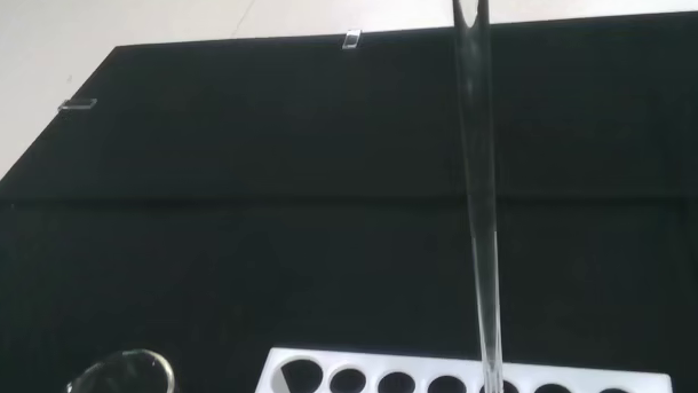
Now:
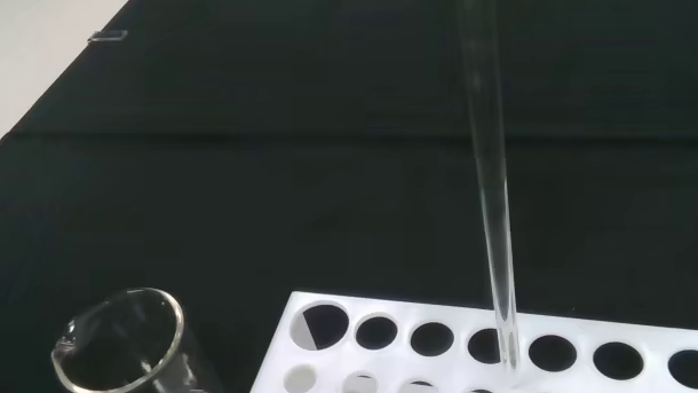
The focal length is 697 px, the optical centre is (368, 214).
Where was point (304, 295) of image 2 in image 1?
[283, 350]
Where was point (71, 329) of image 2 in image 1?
[69, 390]
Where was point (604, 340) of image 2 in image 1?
[542, 382]
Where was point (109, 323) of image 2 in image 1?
[103, 383]
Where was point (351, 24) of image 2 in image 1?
[311, 93]
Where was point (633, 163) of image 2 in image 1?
[566, 220]
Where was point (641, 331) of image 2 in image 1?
[573, 373]
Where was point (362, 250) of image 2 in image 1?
[329, 305]
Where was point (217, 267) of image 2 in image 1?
[195, 325]
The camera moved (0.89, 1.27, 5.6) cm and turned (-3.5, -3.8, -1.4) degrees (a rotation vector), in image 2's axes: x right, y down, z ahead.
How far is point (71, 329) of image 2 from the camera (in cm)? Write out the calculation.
In image 1: (69, 390)
Lens distortion: small
Without the rotation = (69, 390) rotated by (3.5, 3.8, 1.4) degrees = (122, 335)
Shift in x = 122 - 71 = 51 px
Pixels from centre = 122 - 368 = -246 px
Depth = (focal length * move right - pixels from centre * move ahead) / shift = (697 * 0.89 - (-246) * 5.6) / 51 = (620.33 - (-1377.6)) / 51 = 1997.93 / 51 = 39.2 cm
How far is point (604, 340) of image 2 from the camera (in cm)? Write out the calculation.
In image 1: (542, 382)
Lens distortion: small
Without the rotation = (542, 382) rotated by (3.5, 3.8, 1.4) degrees = (586, 345)
Shift in x = 586 - 604 = -18 px
Pixels from centre = 586 - 368 = 218 px
Depth = (focal length * move right - pixels from centre * move ahead) / shift = (697 * 0.89 - 218 * 5.6) / (-18) = (620.33 - 1220.8) / (-18) = -600.47 / (-18) = 33.4 cm
